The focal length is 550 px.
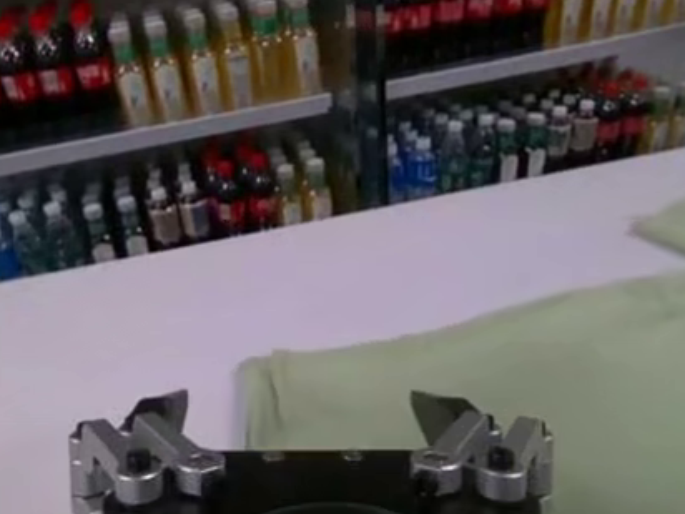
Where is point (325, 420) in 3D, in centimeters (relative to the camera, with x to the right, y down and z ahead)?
(-1.1, 9.5, 31.9)

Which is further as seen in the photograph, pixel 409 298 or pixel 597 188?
pixel 597 188

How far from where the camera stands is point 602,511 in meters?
0.27

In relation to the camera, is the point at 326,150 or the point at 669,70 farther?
the point at 669,70

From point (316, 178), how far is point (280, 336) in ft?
3.00

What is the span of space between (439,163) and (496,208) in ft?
2.84

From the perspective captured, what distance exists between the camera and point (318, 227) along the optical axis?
0.52m

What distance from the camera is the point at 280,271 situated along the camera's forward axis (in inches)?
17.91

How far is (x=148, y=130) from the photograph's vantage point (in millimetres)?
1066

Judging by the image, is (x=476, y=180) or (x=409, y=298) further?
(x=476, y=180)

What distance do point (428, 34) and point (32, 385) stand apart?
1.12 meters

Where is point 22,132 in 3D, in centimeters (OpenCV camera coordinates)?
(-63.4, -24.8, 101.0)

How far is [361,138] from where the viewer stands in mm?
1156

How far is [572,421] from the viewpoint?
31.9 cm

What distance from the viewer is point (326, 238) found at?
49.8 centimetres

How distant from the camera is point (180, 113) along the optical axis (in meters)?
1.10

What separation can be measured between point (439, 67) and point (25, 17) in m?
0.86

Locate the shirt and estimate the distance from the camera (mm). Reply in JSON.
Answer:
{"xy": [534, 370], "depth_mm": 353}
